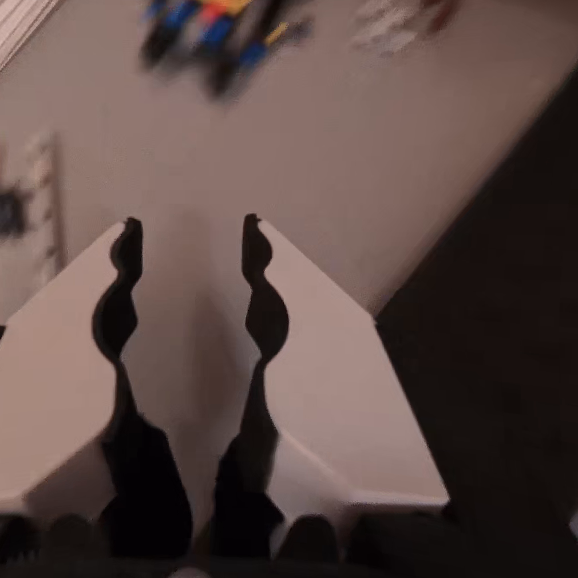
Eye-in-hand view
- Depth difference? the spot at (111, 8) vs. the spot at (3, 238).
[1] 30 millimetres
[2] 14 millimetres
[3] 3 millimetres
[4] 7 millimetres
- [1] 30 millimetres
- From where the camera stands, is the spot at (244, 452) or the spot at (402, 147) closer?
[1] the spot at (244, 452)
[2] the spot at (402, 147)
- [1] the spot at (244, 452)
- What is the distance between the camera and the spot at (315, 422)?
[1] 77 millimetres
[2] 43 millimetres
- [1] 77 millimetres
